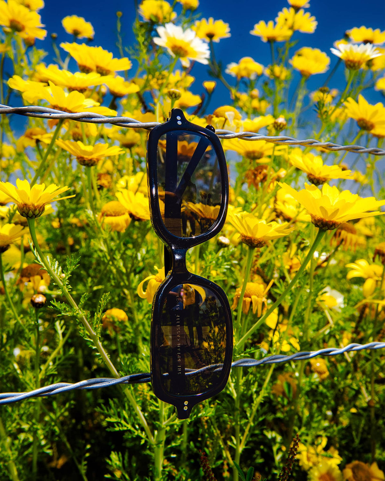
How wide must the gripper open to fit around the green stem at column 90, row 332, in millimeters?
3 mm
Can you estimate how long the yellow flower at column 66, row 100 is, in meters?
0.056 m
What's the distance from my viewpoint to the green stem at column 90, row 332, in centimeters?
22.9 cm
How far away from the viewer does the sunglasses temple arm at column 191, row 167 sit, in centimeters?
22.2 cm
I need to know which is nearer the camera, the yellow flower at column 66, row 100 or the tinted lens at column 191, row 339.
the tinted lens
